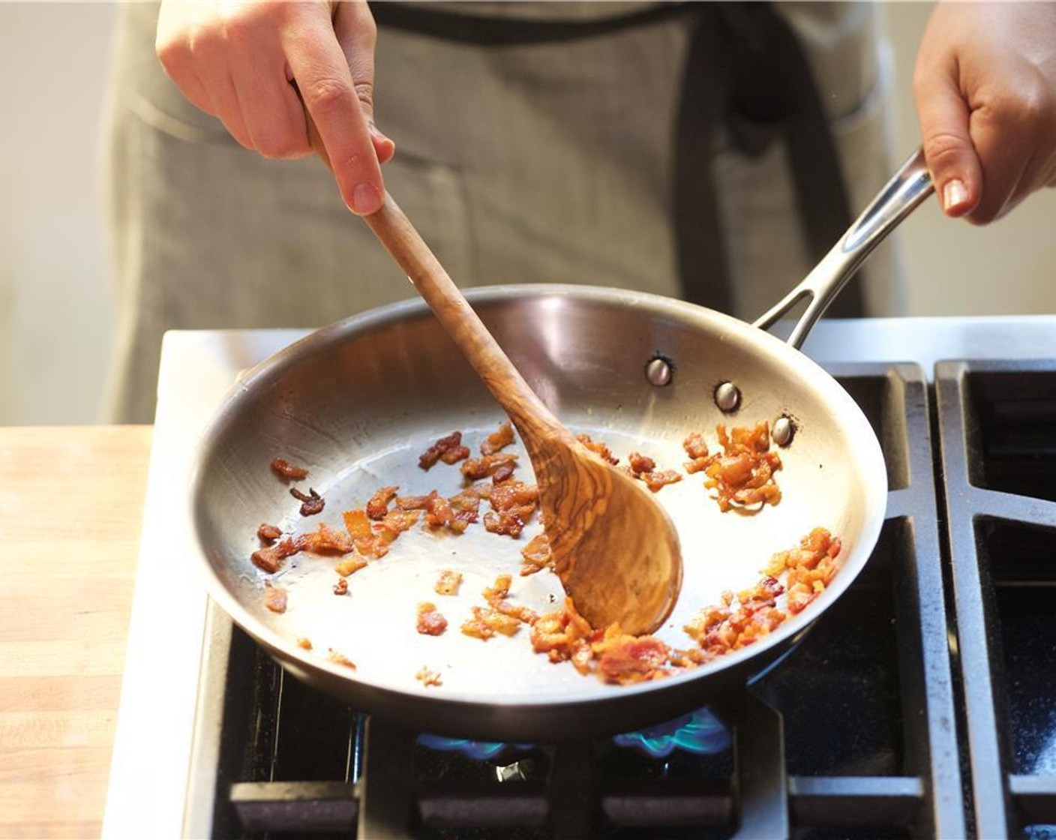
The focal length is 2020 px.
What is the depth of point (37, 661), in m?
0.785
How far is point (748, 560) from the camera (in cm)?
81.1
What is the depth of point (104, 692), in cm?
77.3
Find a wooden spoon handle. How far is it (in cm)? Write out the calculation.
Location: (453, 313)
Edge pixels: (298, 91), (551, 436)
Size in pixels = √((551 - 298)² + (436 - 91)²) = 428 px
Real size ≈ 17.3 cm
Depth = focal length × real size / size in pixels = 2020 × 17.3 / 428 = 81.6 cm
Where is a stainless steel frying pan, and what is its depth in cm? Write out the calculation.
Location: (597, 393)
Edge pixels: (206, 568), (856, 409)
Size in pixels = √((856 - 206)² + (568 - 409)²) = 669 px
Real size ≈ 27.5 cm
Depth = focal length × real size / size in pixels = 2020 × 27.5 / 669 = 83.0 cm
